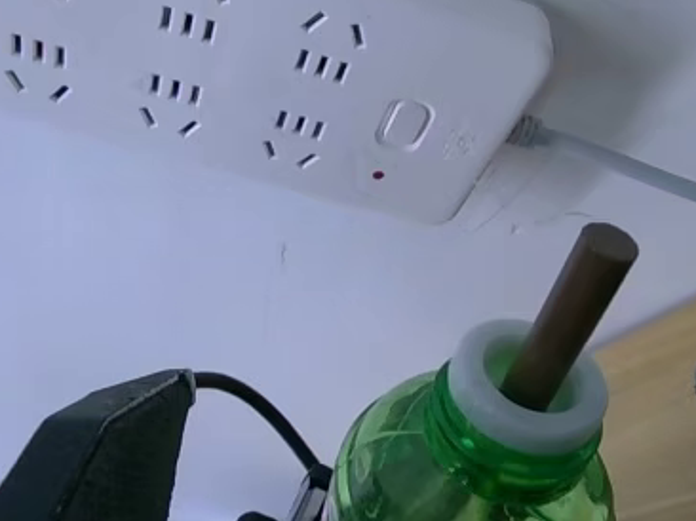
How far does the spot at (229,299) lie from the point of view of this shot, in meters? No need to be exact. ~0.43 m.
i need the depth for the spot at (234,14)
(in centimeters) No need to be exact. ~23 cm.
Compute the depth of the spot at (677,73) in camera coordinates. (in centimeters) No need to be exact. ~27 cm.
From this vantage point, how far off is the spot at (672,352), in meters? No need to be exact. ~0.39 m.
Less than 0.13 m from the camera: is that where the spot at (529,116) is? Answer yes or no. No.
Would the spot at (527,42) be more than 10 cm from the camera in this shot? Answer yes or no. Yes.
